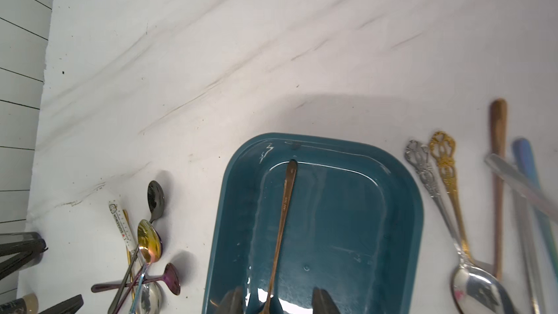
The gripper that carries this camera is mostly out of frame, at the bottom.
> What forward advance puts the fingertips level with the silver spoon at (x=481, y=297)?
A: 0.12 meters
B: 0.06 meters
B: 0.06 meters
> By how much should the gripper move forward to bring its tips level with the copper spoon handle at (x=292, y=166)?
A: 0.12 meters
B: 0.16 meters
B: 0.16 meters
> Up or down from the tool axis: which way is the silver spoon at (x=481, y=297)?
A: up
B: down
B: down
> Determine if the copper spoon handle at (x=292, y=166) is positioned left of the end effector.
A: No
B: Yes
A: No
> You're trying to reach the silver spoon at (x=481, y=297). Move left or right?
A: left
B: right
B: right
